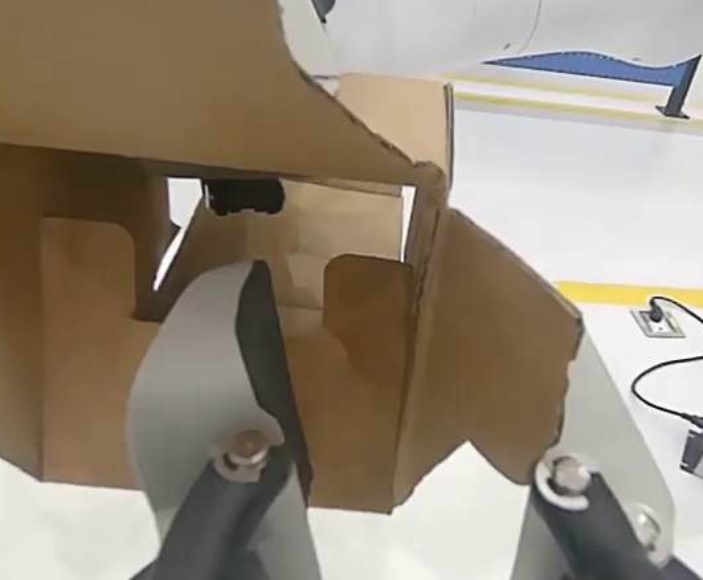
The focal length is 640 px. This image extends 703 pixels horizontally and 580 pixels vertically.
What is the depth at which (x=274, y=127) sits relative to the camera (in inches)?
3.18

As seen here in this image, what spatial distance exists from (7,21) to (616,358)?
1641 mm

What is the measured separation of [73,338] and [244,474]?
0.059 meters

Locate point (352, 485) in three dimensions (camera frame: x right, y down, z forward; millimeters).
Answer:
(0, 42, 136)

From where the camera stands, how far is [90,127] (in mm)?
87

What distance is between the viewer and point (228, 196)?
0.629 feet

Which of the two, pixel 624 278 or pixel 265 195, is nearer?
pixel 265 195

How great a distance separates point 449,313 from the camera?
119mm

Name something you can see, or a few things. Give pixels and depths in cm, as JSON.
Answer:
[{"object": "carton", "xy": [56, 15], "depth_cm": 6.1}]

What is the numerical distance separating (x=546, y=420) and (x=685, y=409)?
4.927 ft

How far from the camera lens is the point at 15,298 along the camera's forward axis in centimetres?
11.9

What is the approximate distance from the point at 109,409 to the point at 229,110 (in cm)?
8.0

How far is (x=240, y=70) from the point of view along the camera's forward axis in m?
0.067

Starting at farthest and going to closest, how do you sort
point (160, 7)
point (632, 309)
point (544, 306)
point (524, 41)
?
point (632, 309), point (524, 41), point (544, 306), point (160, 7)

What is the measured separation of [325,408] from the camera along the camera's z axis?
0.130 metres

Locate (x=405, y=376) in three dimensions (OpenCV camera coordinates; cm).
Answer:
(1.1, 1.7, 12.6)

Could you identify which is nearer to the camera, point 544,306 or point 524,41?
point 544,306

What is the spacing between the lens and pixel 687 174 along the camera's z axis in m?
2.505
